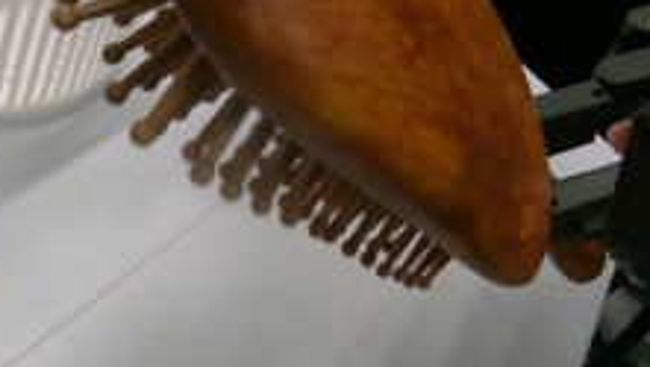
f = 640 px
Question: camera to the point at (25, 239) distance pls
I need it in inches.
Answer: Somewhere near 9 inches.

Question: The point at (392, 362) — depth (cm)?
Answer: It's about 30 centimetres away.

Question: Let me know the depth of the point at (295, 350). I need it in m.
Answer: Looks like 0.28 metres.

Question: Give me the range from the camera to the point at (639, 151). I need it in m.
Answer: 0.09 metres, roughly.

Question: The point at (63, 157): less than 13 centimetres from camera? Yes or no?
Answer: no

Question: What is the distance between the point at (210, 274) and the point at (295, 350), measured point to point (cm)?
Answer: Straight line: 5 centimetres.

